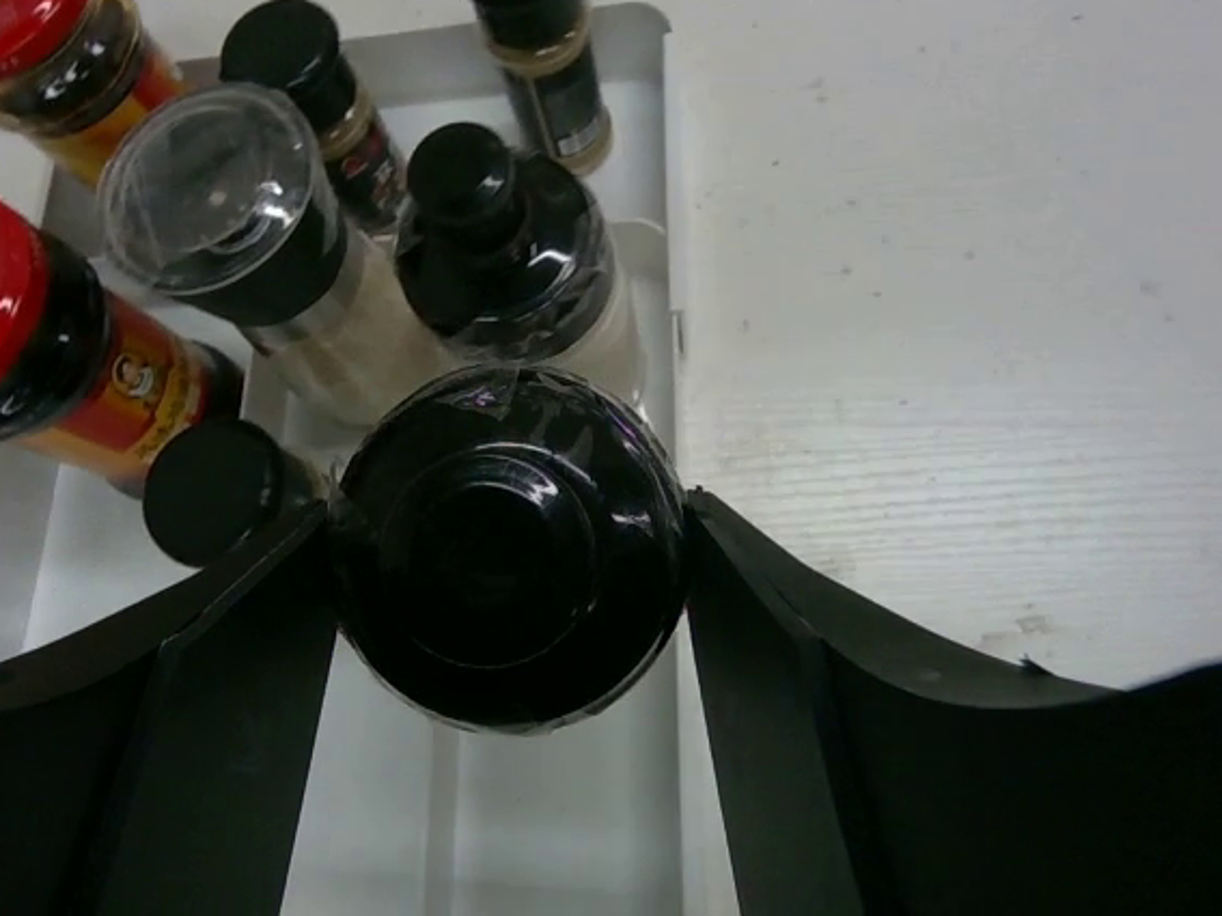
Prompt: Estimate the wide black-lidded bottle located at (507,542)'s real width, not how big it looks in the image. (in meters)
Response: 0.052m

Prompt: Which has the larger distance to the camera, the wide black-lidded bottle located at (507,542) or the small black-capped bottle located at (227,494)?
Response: The small black-capped bottle

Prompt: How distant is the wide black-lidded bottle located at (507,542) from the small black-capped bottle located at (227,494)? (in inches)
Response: 5.1in

